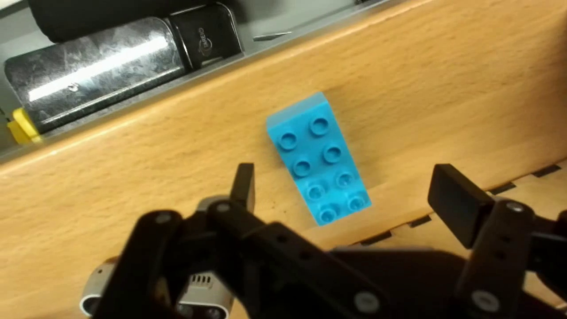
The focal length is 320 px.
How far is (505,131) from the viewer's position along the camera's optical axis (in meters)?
0.210

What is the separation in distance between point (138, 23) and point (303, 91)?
0.586 feet

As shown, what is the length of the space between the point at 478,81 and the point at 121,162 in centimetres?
21.7

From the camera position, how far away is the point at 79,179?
7.74 inches

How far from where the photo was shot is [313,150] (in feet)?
0.579

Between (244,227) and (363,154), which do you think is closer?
(244,227)

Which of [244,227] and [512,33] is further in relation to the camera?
[512,33]

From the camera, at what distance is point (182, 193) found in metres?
0.207

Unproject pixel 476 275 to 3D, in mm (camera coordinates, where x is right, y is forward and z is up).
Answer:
(44, 74, -26)

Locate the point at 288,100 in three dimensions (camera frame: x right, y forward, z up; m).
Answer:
(0.002, 0.186, 0.035)

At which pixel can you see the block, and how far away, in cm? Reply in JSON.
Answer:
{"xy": [316, 159], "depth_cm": 17.8}

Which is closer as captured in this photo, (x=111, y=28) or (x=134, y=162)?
(x=134, y=162)

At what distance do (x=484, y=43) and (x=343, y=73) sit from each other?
0.081m

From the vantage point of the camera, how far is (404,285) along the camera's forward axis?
0.270 ft

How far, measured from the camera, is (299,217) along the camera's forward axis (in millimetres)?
226

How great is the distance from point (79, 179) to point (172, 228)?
0.428 ft

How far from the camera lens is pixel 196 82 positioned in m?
0.193

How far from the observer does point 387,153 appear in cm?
20.8
